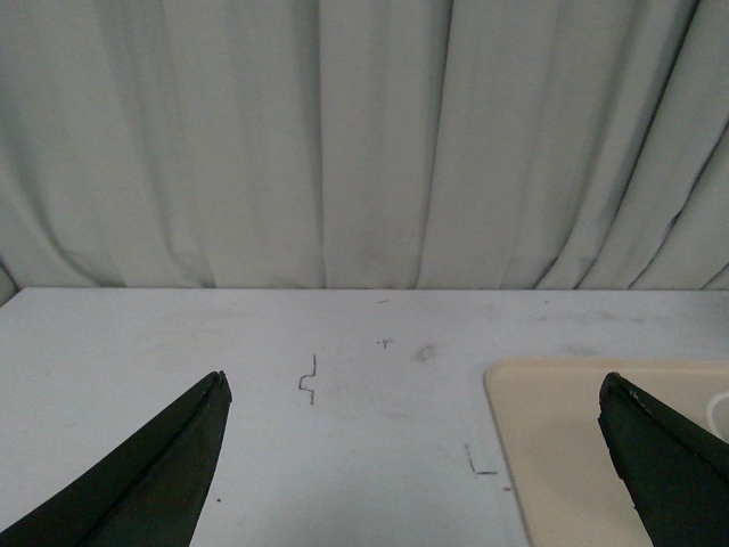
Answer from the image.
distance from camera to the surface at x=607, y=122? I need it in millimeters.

458

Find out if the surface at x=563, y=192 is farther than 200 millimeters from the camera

Yes.

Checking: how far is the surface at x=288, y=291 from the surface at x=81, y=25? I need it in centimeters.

33.8

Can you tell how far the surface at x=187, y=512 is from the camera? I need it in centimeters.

8.3

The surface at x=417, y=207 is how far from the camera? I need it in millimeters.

503

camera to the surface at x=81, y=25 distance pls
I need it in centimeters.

38.7

